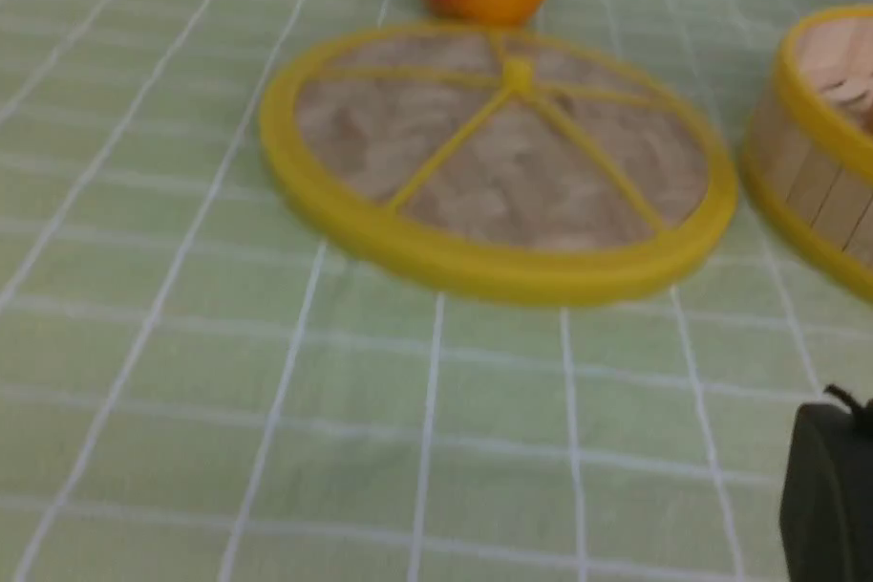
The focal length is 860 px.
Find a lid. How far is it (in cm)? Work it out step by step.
Location: (485, 155)
Edges: (262, 114), (731, 212)
Apparent size = sqrt((731 - 262)^2 + (212 - 114)^2) = 479 px
Actual size ≈ 20.9 cm
Distance = focal length * actual size / apparent size = 860 * 20.9 / 479 = 37.5 cm
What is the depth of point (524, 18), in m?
0.496
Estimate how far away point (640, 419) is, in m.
0.297
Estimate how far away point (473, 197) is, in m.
0.339
